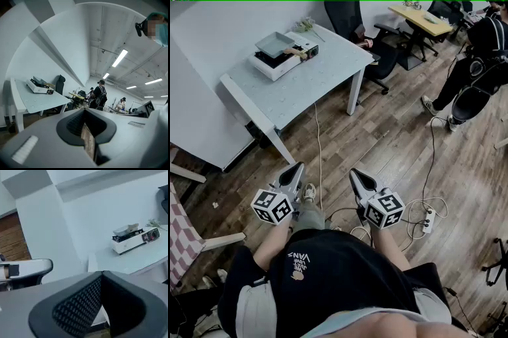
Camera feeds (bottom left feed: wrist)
the stove at (136, 238)/the spot at pixel (155, 221) farther from lens ... spot at pixel (155, 221)
depth diff the spot at pixel (117, 208) - the spot at pixel (144, 269) (millimeters) ... 578
the spot at pixel (7, 242) z-depth (millimeters) ... 1231
measured depth of the spot at pixel (100, 225) (millimeters) ... 1119
the spot at pixel (166, 209) depth estimate (millimeters) ... 868
lens-to-spot at pixel (74, 229) distance (millimeters) ... 1141
